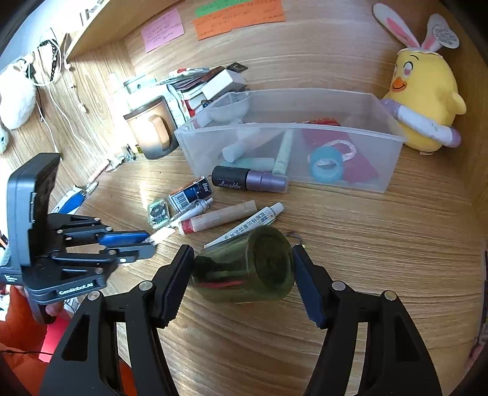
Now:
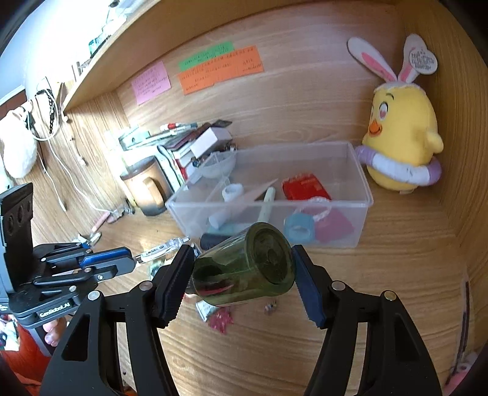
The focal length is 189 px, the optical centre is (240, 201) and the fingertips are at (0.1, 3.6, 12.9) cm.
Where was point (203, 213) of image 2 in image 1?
[216, 147]
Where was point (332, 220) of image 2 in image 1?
[358, 163]
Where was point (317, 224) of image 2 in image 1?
[343, 164]
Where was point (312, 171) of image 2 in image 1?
[334, 116]
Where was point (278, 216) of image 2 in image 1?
[301, 153]
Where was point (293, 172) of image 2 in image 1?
[312, 117]
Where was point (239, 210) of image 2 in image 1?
[257, 145]
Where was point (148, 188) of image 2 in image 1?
[154, 124]
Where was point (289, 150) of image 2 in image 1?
[309, 94]
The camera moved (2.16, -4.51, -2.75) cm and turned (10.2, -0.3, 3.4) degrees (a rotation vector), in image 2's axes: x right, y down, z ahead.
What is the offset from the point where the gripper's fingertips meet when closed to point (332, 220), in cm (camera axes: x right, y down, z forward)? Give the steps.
Match in image 1: (358, 163)
Lens distortion: too large to triangulate
Estimated depth ≈ 17.8 cm
Right of the camera ≈ 9.5 cm
Down from the camera ≈ 1.9 cm
From the fingertips = (right, down, depth) - fingertips = (9.5, 1.9, 17.8) - (0.1, 3.6, 12.9) = (9.4, -1.7, 4.9) cm
Would the fingertips close on that exact spot? no
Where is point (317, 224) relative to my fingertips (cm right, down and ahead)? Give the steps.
Match in image 1: (343, 164)
Lens distortion: too large to triangulate
Estimated depth ≈ 18.9 cm
Right of the camera ≈ 8.2 cm
Down from the camera ≈ 2.4 cm
From the fingertips = (right, down, depth) - fingertips = (8.2, 2.4, 18.9) - (0.1, 3.6, 12.9) = (8.1, -1.2, 6.0) cm
Would the fingertips close on that exact spot? no
